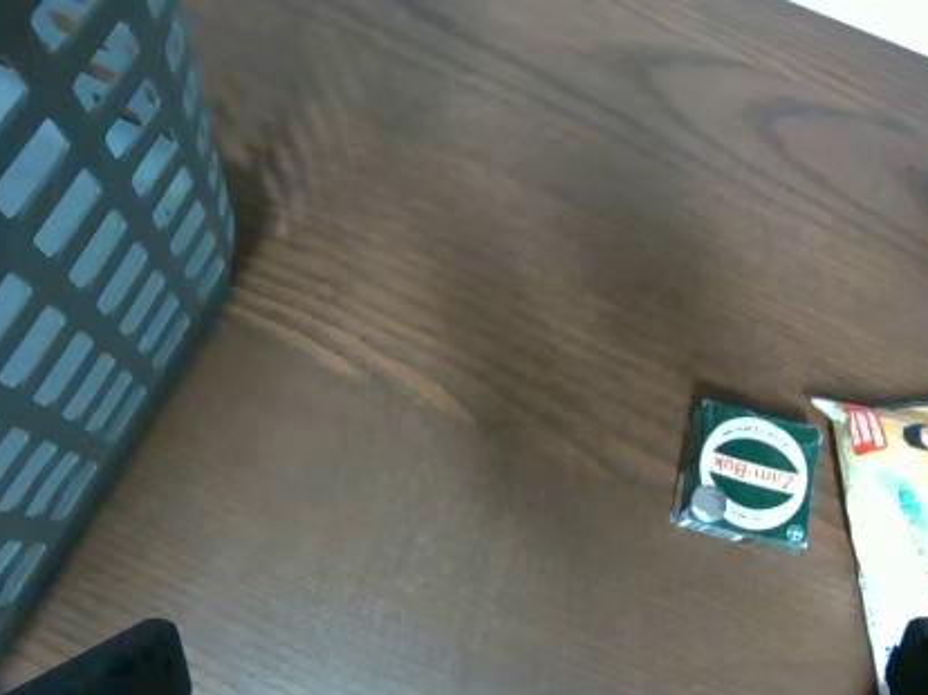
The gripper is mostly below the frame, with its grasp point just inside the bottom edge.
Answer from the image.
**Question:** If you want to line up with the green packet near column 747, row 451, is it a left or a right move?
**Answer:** right

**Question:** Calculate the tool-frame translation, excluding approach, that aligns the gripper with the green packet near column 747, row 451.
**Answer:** 10.6 centimetres right, 10.7 centimetres down

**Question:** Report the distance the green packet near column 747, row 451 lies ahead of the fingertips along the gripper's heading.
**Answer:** 24.2 centimetres

